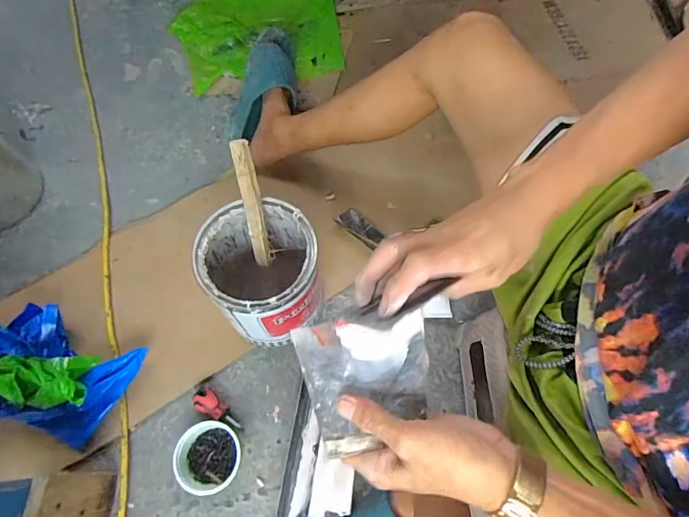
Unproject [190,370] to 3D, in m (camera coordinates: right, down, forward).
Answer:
(-0.260, 0.189, 0.726)

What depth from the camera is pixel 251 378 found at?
699 mm

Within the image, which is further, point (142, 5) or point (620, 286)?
point (142, 5)

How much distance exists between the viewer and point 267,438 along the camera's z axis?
668 millimetres

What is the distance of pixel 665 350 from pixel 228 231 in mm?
539

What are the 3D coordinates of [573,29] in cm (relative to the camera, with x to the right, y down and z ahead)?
(53.0, -52.8, 99.3)

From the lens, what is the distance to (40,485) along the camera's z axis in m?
0.510

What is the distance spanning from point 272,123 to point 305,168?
0.343 ft

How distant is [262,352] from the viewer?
28.28 inches

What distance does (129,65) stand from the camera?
39.11 inches

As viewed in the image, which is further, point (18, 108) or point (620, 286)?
point (18, 108)

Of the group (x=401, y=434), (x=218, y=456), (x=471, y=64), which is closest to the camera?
(x=401, y=434)

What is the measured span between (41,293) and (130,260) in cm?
16.4

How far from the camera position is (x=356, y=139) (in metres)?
0.703

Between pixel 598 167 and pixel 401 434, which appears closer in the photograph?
pixel 401 434

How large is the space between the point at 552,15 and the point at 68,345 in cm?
123.8

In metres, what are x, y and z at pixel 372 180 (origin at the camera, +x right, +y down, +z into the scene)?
(0.054, -0.151, 0.833)

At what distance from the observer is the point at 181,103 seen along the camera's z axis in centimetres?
94.3

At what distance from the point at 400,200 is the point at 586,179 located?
0.501 metres

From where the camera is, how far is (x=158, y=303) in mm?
747

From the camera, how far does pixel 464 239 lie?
313mm

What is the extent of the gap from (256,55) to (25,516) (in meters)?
0.777

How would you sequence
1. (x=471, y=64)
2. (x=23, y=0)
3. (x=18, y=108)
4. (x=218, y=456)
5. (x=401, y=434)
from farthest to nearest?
(x=23, y=0)
(x=18, y=108)
(x=218, y=456)
(x=471, y=64)
(x=401, y=434)
